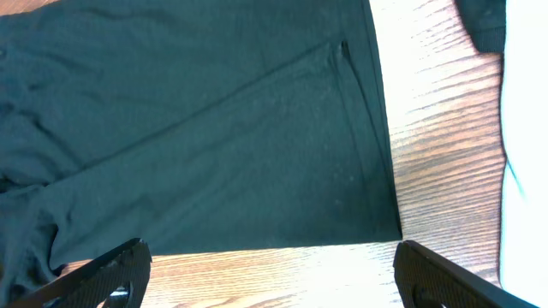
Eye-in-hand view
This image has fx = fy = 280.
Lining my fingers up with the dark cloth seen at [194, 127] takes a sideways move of 8.2 centimetres to the left.
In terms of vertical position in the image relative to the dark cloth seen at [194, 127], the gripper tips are further down.
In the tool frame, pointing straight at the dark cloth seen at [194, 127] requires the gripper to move down.
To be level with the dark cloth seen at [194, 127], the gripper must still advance 20.5 centimetres.
